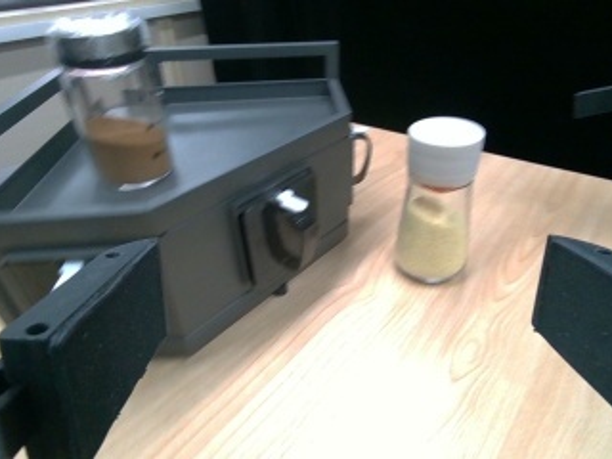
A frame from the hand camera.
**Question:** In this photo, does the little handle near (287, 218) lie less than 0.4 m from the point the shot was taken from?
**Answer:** yes

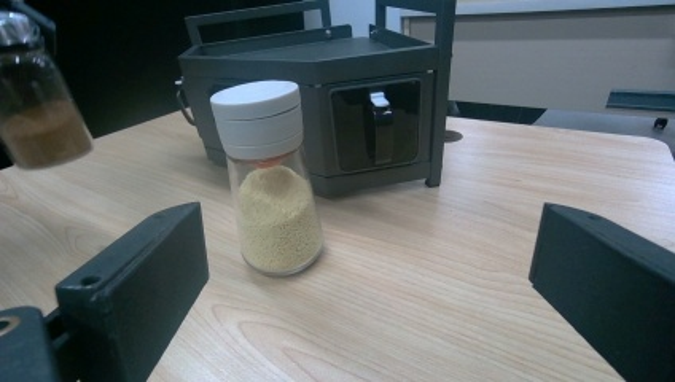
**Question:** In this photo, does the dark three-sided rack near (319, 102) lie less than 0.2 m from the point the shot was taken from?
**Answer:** no

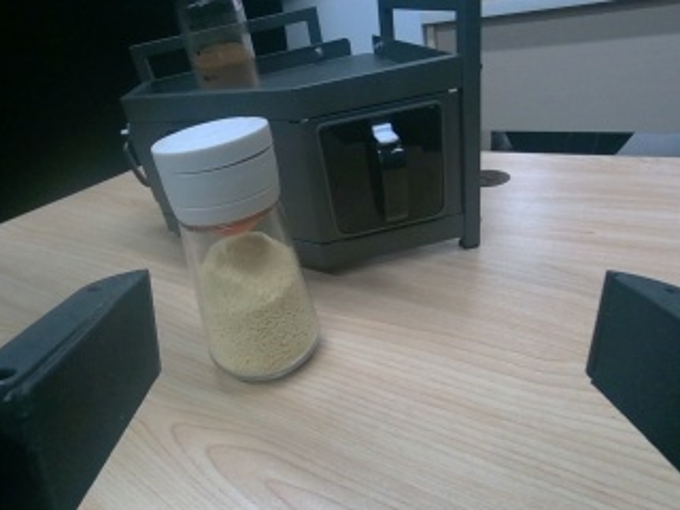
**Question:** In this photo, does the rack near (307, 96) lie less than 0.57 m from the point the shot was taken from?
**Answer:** yes

